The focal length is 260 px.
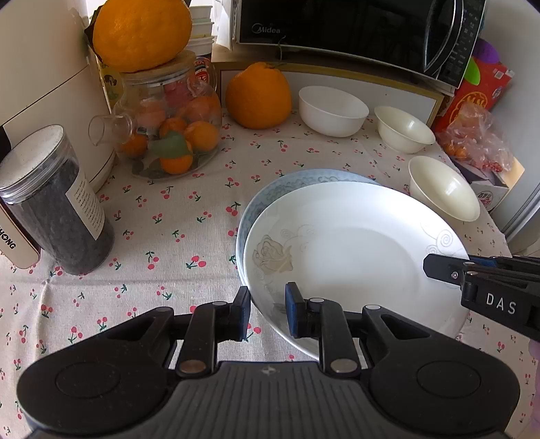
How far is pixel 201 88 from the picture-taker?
249mm

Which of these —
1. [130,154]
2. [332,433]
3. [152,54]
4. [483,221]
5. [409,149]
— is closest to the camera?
[332,433]

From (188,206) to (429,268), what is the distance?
0.722ft

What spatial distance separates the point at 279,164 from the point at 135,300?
219mm

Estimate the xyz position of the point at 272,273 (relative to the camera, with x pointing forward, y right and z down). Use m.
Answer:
(0.174, 0.002, 0.037)

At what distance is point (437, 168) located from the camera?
0.298m

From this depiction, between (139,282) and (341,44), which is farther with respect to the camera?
(341,44)

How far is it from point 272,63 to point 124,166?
0.909ft

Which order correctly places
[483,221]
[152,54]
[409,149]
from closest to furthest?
[152,54] → [483,221] → [409,149]

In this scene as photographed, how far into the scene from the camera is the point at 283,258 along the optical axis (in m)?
0.184

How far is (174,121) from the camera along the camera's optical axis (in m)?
0.245

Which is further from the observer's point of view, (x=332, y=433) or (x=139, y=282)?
(x=139, y=282)

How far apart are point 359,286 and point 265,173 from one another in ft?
0.551

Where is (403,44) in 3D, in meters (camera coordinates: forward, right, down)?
(0.311, 0.222, -0.296)

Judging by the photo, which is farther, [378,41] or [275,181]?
[378,41]

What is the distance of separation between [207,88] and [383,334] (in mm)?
285

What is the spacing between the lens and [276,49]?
39.1cm

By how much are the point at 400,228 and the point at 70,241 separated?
273 millimetres

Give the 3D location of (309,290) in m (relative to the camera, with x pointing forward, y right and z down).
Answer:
(0.174, 0.028, 0.049)

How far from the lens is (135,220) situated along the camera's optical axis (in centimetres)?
22.9

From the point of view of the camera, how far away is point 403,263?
190mm

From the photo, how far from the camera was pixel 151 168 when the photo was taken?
0.260 m

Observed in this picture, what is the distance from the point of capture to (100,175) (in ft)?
0.780
